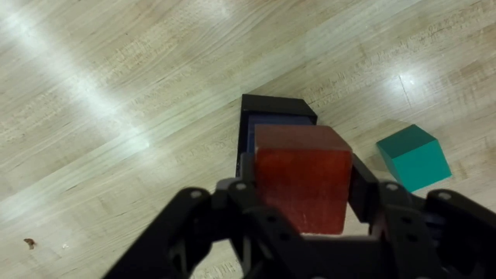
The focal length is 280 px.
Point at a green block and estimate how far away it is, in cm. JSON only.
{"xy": [421, 165], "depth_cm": 27.8}
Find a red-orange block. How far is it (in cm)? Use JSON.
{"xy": [303, 190], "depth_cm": 14.8}
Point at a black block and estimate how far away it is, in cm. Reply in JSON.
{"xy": [277, 103], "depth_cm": 27.5}
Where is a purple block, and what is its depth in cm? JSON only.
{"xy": [279, 119], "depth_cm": 23.8}
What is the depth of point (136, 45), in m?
0.292
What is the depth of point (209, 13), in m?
0.281
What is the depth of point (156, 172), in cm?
34.2
